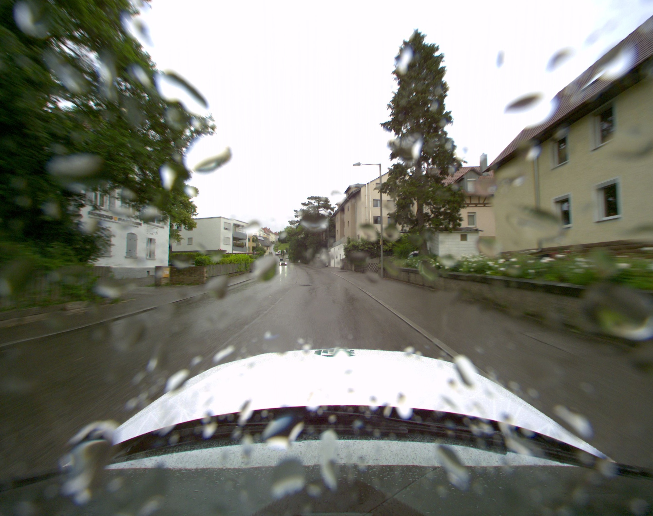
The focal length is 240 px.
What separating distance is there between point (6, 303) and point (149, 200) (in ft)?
26.2

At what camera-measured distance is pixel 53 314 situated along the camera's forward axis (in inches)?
253

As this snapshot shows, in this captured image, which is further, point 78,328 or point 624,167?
point 624,167

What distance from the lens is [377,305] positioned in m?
8.05

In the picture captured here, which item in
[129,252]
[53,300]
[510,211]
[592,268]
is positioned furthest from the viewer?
[129,252]

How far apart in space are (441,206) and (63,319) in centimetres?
1691

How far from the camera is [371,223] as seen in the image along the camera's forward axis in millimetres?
40440

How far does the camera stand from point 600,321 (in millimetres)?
4081

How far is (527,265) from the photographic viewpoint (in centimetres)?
605

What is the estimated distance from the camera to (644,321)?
3.51 meters

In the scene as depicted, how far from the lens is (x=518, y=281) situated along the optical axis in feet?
18.9

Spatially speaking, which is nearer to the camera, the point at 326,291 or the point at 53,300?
the point at 53,300

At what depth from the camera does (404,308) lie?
7.04 metres

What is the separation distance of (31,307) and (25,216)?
135 inches

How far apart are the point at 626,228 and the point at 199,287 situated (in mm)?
18889

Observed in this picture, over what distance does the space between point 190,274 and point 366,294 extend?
11507 millimetres

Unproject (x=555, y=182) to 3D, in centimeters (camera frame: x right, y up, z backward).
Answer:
(1065, 345, -1157)

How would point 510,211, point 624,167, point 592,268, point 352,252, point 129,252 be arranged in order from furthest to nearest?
point 352,252 > point 129,252 > point 510,211 > point 624,167 > point 592,268

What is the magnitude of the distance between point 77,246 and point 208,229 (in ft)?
126

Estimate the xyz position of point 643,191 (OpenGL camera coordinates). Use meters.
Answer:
(10.51, 2.17, -8.23)

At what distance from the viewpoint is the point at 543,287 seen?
5.13 meters

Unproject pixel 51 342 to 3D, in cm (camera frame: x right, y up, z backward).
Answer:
(-578, -175, -506)
